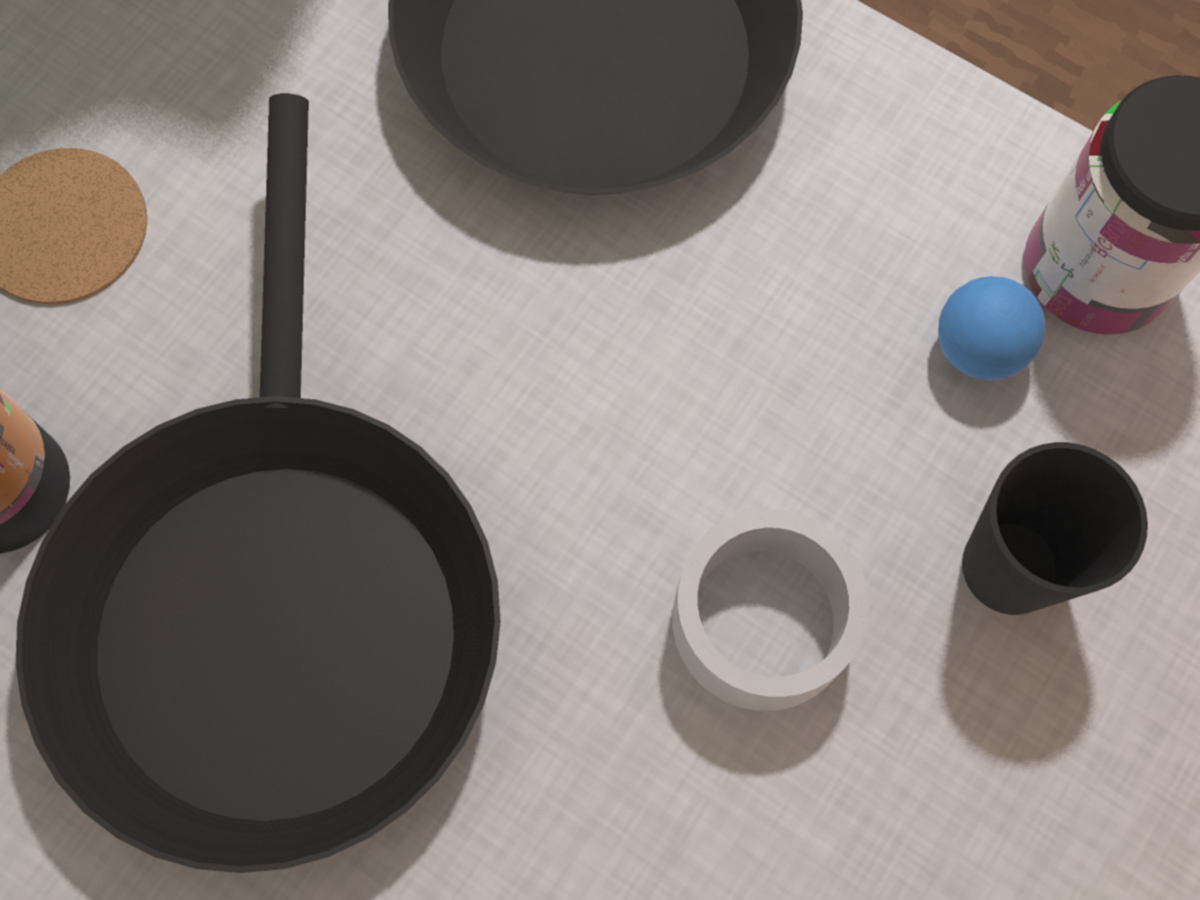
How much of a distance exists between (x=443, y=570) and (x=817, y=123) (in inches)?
13.74

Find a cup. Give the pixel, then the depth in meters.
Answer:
(1054, 529), 0.762 meters

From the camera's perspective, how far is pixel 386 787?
0.720 m

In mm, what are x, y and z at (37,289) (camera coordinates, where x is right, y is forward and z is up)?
(-319, 818, 91)

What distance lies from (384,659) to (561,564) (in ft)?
0.347

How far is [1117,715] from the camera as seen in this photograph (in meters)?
0.751

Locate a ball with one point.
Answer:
[991, 328]

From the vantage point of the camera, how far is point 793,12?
0.837 meters

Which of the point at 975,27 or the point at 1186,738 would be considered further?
the point at 975,27

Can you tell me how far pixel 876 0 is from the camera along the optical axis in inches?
78.24

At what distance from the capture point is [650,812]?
28.86 inches

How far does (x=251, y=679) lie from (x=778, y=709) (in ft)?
0.899

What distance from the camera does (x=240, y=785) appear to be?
73.1cm

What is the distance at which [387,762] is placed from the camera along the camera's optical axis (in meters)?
0.736

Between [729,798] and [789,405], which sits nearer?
[729,798]

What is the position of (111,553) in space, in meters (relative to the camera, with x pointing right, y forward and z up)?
(-0.258, 0.760, -0.055)

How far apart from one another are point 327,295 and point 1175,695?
510 mm

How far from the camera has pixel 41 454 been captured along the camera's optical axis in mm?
745

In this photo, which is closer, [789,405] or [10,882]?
[10,882]
